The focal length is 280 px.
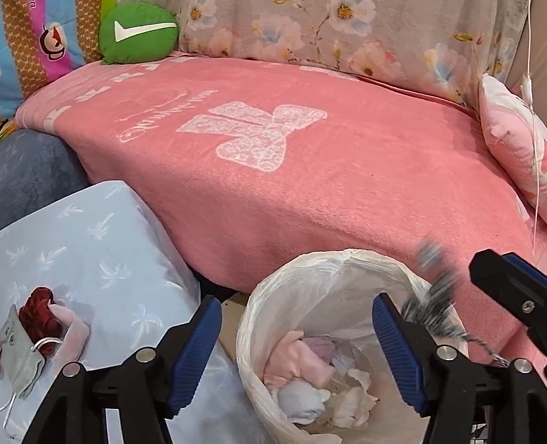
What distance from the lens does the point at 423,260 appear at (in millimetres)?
316

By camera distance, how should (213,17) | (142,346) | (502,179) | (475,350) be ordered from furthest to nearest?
(213,17), (502,179), (475,350), (142,346)

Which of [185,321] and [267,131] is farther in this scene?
[267,131]

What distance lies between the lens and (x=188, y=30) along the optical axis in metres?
0.913

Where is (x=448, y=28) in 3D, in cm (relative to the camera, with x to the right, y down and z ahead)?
(50.0, -58.3, 55.8)

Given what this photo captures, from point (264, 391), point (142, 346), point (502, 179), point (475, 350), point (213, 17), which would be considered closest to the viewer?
point (264, 391)

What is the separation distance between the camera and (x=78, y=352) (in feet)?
0.700

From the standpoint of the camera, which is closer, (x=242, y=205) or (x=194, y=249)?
(x=242, y=205)

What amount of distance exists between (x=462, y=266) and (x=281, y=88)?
585 millimetres

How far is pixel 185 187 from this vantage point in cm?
42.0

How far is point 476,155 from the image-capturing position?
50.1cm

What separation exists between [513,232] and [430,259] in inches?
8.14

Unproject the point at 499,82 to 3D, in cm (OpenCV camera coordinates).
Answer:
(64.1, -41.3, 53.7)

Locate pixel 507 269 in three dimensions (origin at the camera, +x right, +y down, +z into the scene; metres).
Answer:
(0.100, 0.020, 0.088)

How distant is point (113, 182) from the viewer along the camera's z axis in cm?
43.4

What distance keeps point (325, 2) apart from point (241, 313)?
2.957 ft

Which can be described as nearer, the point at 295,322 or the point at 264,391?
the point at 264,391

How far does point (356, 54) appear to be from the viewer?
76.5cm

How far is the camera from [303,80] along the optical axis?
0.724 metres

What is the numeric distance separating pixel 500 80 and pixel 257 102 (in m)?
0.729

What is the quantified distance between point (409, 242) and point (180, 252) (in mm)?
402

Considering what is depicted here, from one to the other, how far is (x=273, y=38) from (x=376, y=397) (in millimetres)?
1054

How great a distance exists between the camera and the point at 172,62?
870 mm
